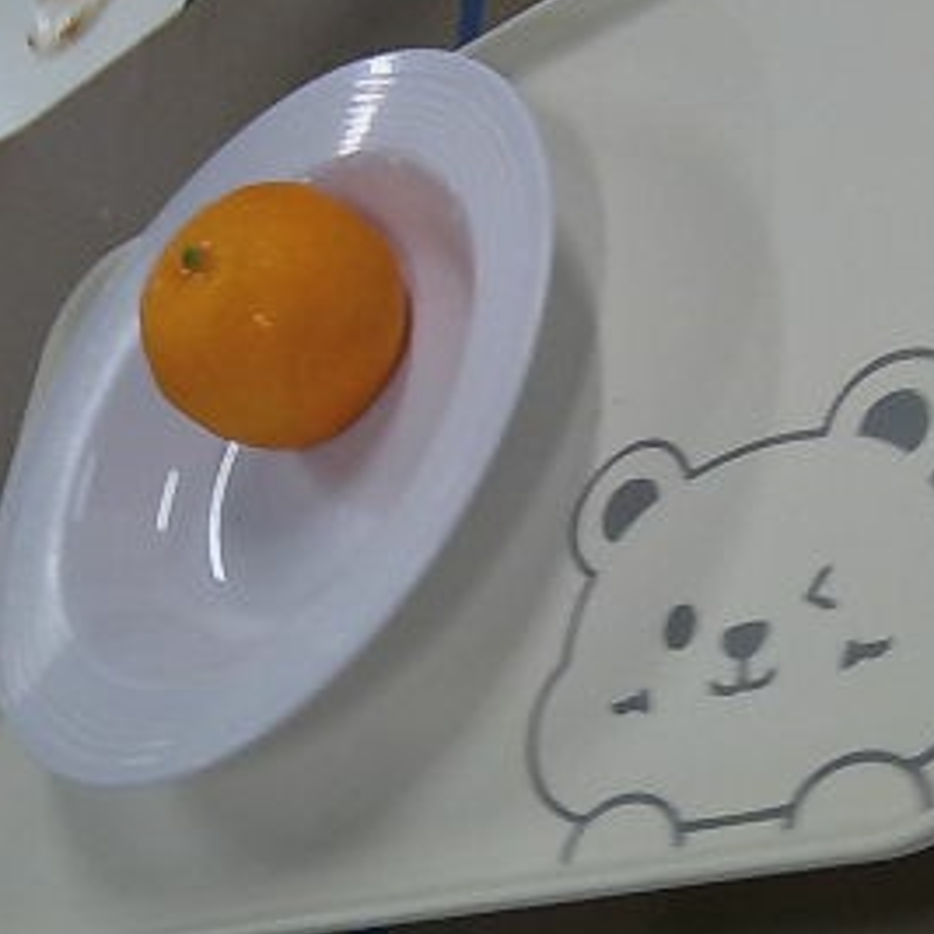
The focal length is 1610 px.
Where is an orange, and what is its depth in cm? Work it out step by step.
Pixel: (274, 306)
Opposite edges: (211, 427), (341, 199)
Size in pixels = √((341 - 211)² + (427 - 199)²) = 262 px
True size ≈ 6.9 cm
Depth = focal length · true size / size in pixels = 1610 · 6.9 / 262 = 42.4 cm
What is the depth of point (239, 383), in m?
0.42
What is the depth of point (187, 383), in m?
0.42
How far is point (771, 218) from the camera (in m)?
0.39
